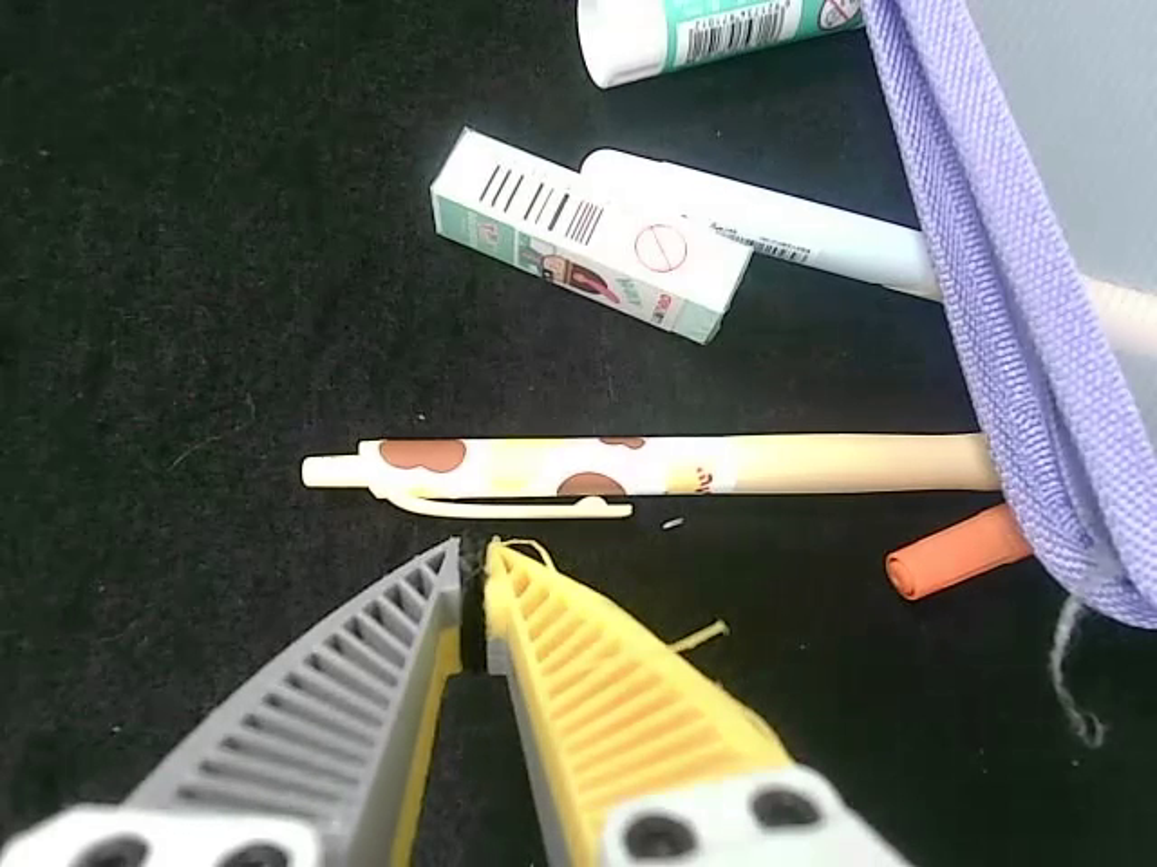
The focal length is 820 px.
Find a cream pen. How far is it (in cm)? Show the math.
Location: (669, 463)
Edges: (302, 481), (995, 471)
Size in pixels = sqrt((995 - 302)^2 + (481 - 471)^2) = 693 px
Physical size ≈ 13.3 cm
Depth = focal length * physical size / size in pixels = 820 * 13.3 / 693 = 15.7 cm
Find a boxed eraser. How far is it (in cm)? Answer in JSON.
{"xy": [588, 237], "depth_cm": 16.1}
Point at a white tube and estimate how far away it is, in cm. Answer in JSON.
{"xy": [778, 224], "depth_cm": 16.9}
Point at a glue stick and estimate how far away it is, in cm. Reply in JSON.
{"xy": [705, 33], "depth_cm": 18.1}
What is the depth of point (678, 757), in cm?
8.7
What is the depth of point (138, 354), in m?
0.166
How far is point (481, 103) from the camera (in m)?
0.184
